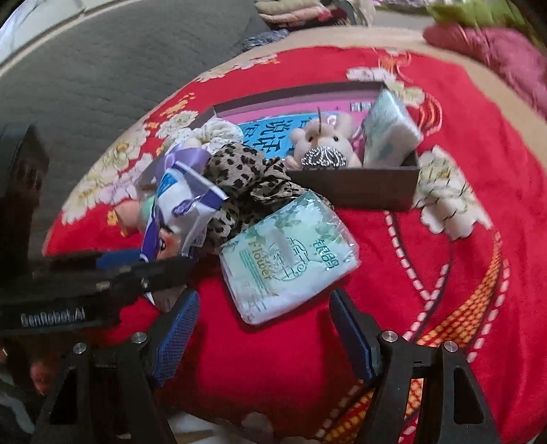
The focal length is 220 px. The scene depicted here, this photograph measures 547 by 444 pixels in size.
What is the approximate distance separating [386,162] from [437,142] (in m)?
0.117

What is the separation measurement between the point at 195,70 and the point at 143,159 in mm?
755

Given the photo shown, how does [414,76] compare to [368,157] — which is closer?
[368,157]

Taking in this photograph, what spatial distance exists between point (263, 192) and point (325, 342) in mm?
103

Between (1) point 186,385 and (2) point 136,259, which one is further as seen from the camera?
(2) point 136,259

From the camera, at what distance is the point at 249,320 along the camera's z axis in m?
0.118

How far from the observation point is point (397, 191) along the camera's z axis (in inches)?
5.61

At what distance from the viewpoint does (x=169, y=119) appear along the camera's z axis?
1.505 feet

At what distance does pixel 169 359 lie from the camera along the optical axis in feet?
0.223

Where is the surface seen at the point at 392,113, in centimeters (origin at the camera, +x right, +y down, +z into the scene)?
(8.9, -8.2, 13.7)

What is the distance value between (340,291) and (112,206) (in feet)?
1.010

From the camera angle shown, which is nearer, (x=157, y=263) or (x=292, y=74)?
(x=157, y=263)

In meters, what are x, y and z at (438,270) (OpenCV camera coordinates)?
(0.109, 0.030, 0.115)

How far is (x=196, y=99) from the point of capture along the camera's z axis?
1.631ft

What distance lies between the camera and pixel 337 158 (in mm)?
147

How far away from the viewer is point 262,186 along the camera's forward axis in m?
0.148

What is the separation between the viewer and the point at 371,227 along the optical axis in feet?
0.502
